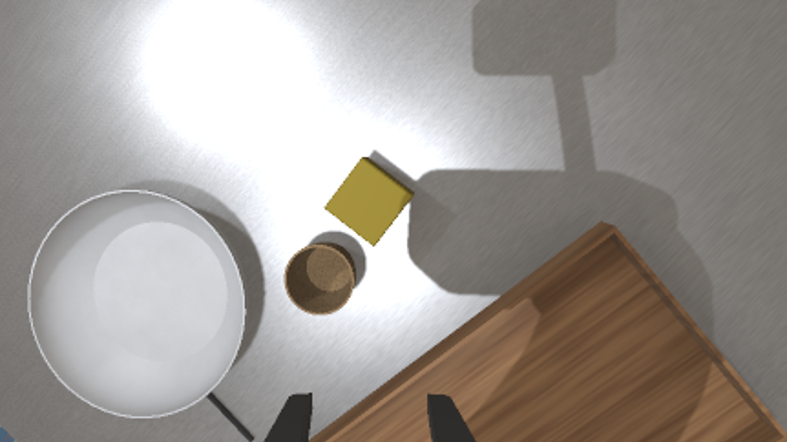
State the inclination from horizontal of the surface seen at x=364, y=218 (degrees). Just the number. 0
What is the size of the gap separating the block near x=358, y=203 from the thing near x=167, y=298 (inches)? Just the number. 3.1
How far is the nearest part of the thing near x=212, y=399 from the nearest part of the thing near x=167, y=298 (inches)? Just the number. 0.8
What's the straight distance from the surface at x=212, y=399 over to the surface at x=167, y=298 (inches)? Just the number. 3.7
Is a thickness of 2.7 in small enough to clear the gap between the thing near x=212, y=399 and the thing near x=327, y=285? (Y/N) Y
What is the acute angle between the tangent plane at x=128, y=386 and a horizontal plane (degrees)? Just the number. 49
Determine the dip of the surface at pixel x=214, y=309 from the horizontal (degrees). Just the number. 1
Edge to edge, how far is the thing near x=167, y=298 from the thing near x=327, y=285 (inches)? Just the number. 1.3
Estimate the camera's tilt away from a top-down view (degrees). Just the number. 7
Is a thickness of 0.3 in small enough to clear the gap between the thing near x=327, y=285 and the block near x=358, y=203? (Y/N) Y
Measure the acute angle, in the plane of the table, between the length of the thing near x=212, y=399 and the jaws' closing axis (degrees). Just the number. 45
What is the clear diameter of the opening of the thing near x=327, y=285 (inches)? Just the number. 1.9
